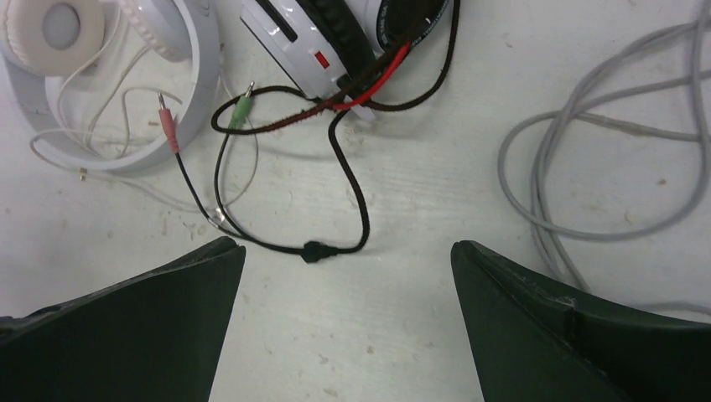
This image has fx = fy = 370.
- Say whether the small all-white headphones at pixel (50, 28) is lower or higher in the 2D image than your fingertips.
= higher
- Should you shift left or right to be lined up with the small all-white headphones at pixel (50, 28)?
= left
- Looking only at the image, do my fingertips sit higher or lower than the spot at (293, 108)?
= lower
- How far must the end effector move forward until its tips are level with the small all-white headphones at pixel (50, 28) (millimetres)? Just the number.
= 235
